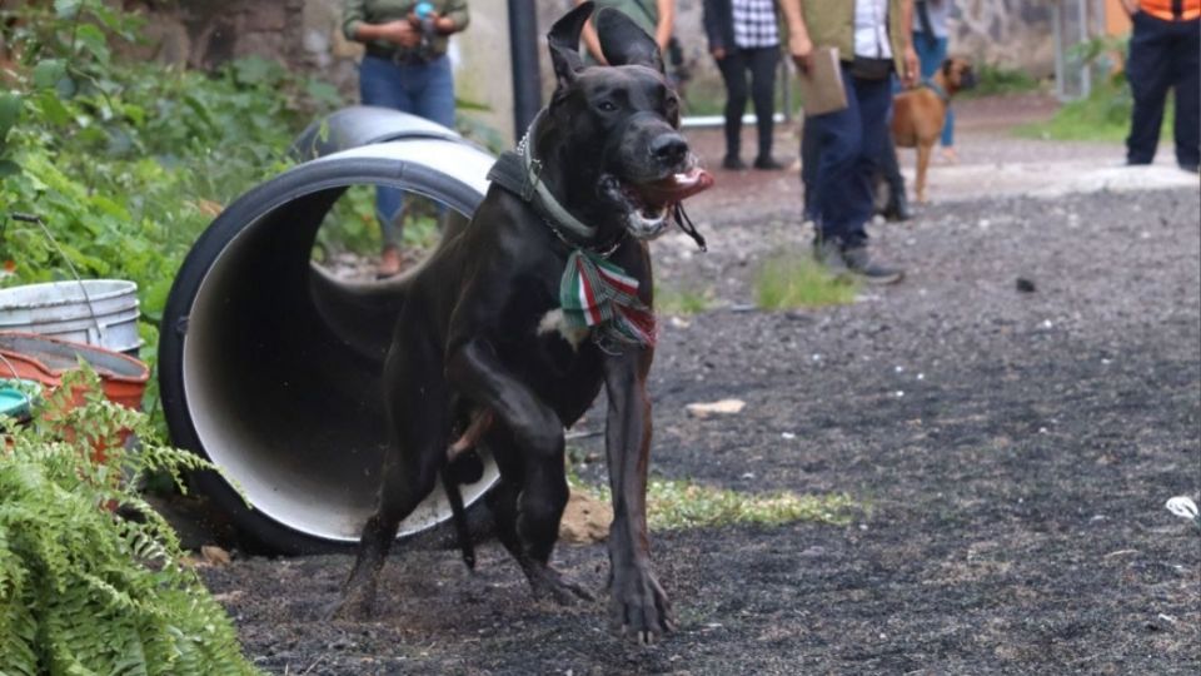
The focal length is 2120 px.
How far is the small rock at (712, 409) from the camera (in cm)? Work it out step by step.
Endpoints: (686, 411), (746, 404)
True span ≈ 23.6 cm
Span in the image = √((746 - 686)² + (411 - 404)²) = 60 px
Distance = focal length · true span / span in the image = 2120 · 23.6 / 60 = 833.9 cm
